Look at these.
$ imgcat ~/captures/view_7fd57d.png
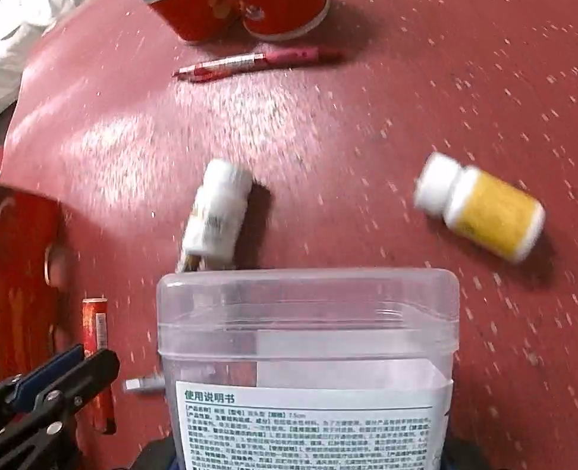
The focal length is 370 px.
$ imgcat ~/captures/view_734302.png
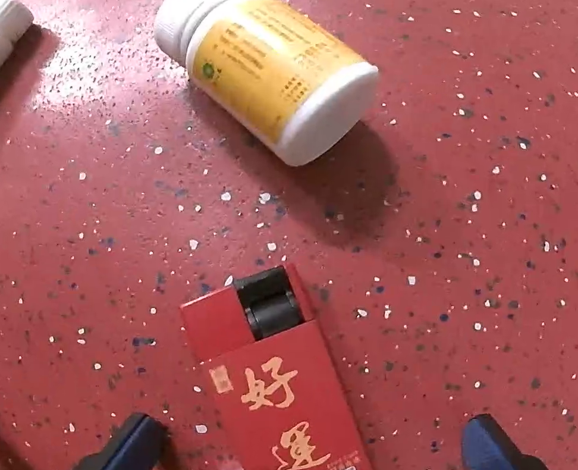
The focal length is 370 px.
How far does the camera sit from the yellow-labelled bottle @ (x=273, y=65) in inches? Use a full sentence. The yellow-labelled bottle @ (x=273, y=65) sits 3.5 in from the camera.
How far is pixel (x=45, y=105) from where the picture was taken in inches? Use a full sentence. In camera coordinates, pixel (x=45, y=105) has a depth of 5.4 in.
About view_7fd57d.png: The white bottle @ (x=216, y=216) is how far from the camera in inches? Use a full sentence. The distance between the lens and the white bottle @ (x=216, y=216) is 8.3 in.
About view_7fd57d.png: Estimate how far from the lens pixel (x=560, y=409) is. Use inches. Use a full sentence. From where the picture was taken, pixel (x=560, y=409) is about 5.8 in away.
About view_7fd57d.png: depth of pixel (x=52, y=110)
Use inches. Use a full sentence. The distance between the lens and pixel (x=52, y=110) is 14.2 in.
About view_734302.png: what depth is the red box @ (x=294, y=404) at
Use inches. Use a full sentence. The red box @ (x=294, y=404) appears at a camera distance of 3.8 in.
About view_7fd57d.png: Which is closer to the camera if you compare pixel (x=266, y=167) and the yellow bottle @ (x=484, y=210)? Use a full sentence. For pixel (x=266, y=167) versus the yellow bottle @ (x=484, y=210), closer to the camera is the yellow bottle @ (x=484, y=210).
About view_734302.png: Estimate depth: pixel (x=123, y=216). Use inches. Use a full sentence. Looking through the camera, pixel (x=123, y=216) is about 4.9 in away.
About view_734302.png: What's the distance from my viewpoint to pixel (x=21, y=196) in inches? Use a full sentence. The z-distance from the camera to pixel (x=21, y=196) is 5.2 in.
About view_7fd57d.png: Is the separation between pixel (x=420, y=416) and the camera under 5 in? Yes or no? yes
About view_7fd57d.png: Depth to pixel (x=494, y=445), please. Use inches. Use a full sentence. The depth of pixel (x=494, y=445) is 6.2 in.
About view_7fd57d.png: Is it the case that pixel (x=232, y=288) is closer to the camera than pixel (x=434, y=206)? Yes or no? yes
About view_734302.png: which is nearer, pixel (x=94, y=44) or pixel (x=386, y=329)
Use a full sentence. In the depth comparison of pixel (x=94, y=44) and pixel (x=386, y=329), the closer one is pixel (x=386, y=329).
